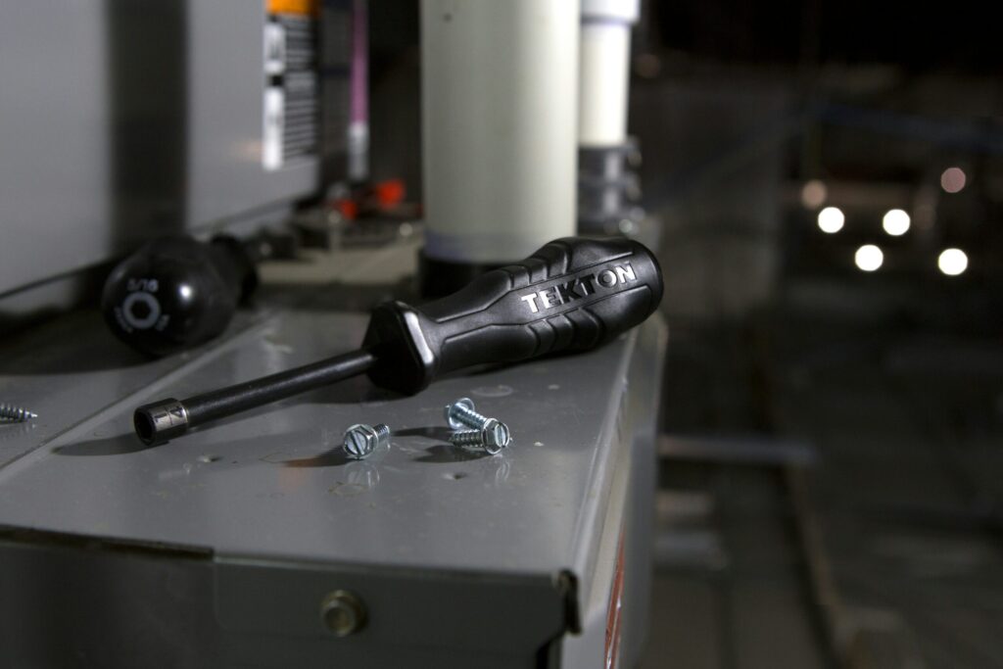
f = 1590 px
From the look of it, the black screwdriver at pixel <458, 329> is 55.1 centimetres from the camera.
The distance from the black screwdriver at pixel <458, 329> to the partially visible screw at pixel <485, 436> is 6.4 centimetres.
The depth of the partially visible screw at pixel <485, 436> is 49.8 centimetres.
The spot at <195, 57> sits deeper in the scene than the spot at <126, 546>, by 31.4 centimetres.
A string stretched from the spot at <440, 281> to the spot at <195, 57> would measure 16.9 centimetres.
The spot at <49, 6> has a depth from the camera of 61.0 centimetres.
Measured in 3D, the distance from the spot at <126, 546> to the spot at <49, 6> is 26.4 centimetres.
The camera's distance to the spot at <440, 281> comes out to 68.9 centimetres.
